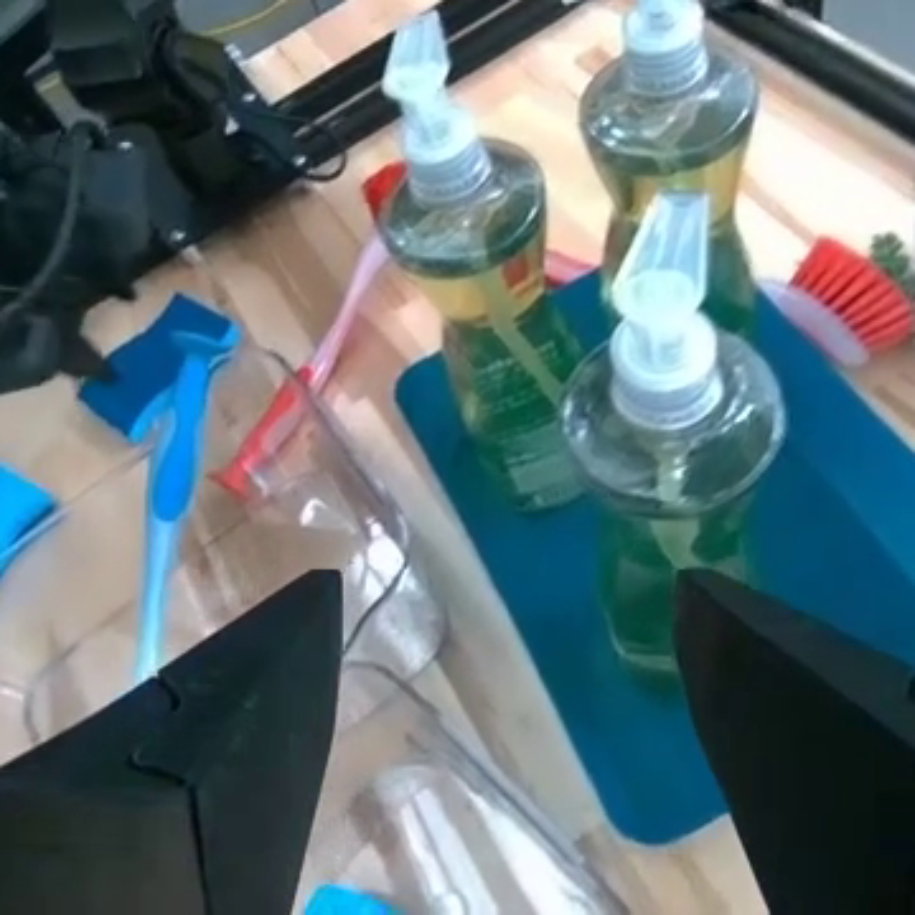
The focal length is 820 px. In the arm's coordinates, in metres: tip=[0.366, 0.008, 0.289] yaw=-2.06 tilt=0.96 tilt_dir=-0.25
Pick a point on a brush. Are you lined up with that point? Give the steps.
Brush: pixel (842, 301)
Going straight down, the gripper lands at: (696, 853)
Gap right in the picture ≈ 0.116 m
Gap up in the picture ≈ 0.249 m
Picture right, in the arm's axes = (cos(yaw), sin(yaw)) = (cos(-2.06), sin(-2.06)) = (-0.470, -0.883)
Picture up, in the arm's axes = (-sin(yaw), cos(yaw)) = (0.883, -0.470)
Move = gap right · picture right + gap up · picture up = 0.116 · (-0.470, -0.883) + 0.249 · (0.883, -0.470) = (0.165, -0.219) m
Goal = tip + move = (0.366, 0.008) + (0.165, -0.219) = (0.531, -0.211) m
Length of the move = √(0.165² + (-0.219)²) = 0.274 m
Lined up (within 0.02 m)? 0.274 ≥ 0.02, so no
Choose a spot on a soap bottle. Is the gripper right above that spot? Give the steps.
Soap bottle: pixel (672, 402)
Going straight down, the gripper lands at: (696, 853)
Gap right in the picture ≈ 0.023 m, after correcting for the viewing angle (in raw pixels, the point is left of the landing spot)
Gap up in the picture ≈ 0.080 m
Picture right, in the arm's axes = (cos(yaw), sin(yaw)) = (cos(-2.06), sin(-2.06)) = (-0.470, -0.883)
Picture up, in the arm's axes = (-sin(yaw), cos(yaw)) = (0.883, -0.470)
Move = gap right · picture right + gap up · picture up = 0.023 · (-0.470, -0.883) + 0.080 · (0.883, -0.470) = (0.060, -0.058) m
Goal = tip + move = (0.366, 0.008) + (0.060, -0.058) = (0.426, -0.050) m
Length of the move = √(0.060² + (-0.058)²) = 0.083 m
Lined up (within 0.02 m)? 0.083 ≥ 0.02, so no
